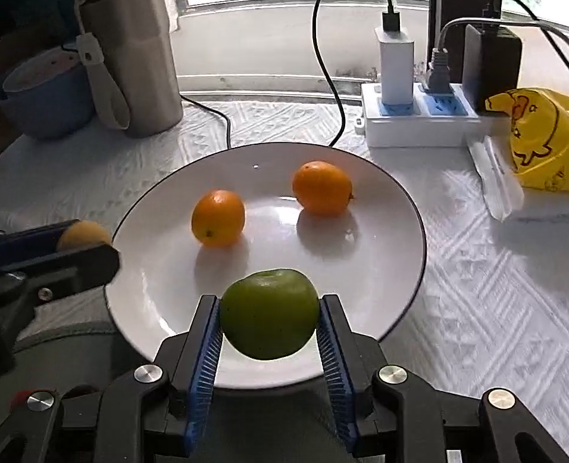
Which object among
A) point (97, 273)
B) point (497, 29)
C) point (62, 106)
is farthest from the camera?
point (62, 106)

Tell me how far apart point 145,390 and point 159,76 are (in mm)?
309

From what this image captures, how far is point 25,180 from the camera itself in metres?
0.318

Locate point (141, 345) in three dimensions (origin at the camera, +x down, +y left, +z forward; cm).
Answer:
(5.3, 6.5, 15.4)

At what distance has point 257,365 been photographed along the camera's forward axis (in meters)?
0.165

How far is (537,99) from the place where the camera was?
19.5 cm

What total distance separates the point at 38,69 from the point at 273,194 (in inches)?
14.76

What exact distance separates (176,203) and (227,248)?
5.1 centimetres

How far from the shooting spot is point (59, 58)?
0.374 metres

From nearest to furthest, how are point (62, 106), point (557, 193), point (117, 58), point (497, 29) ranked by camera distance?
point (557, 193) → point (497, 29) → point (117, 58) → point (62, 106)

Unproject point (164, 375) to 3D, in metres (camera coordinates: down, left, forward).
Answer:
(0.035, 0.028, 0.079)

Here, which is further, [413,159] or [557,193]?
[413,159]

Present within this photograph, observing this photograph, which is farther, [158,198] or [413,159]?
[413,159]

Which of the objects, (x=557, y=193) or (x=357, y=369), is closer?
(x=357, y=369)

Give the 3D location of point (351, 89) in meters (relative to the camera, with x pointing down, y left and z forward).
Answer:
(-0.672, -0.326, 1.643)

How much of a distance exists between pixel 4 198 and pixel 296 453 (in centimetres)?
36.3

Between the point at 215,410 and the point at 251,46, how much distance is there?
1849mm

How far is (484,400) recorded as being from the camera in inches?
2.67

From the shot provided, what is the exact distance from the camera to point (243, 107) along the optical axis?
0.361 meters

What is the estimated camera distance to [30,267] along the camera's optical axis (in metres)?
0.113

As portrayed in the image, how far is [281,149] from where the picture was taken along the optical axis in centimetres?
25.6

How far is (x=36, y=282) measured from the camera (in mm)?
111

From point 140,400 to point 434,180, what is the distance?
0.243 m
